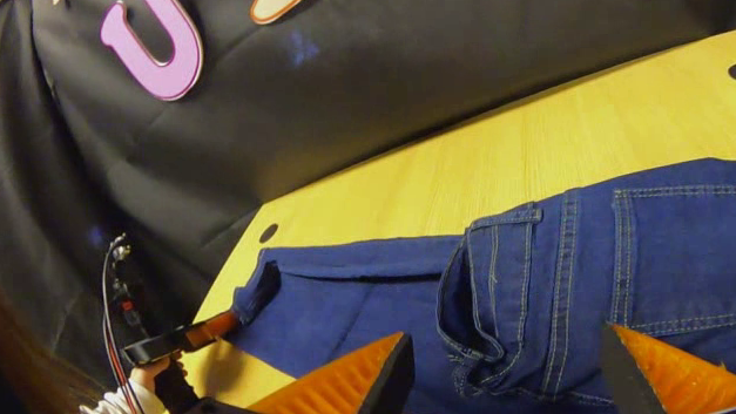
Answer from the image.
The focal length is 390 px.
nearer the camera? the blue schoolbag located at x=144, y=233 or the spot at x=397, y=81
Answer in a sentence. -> I don't see any blue schoolbag in this image.
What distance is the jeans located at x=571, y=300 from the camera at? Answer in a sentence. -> Seen from the camera, the jeans located at x=571, y=300 lies at a depth of 7.8 inches.
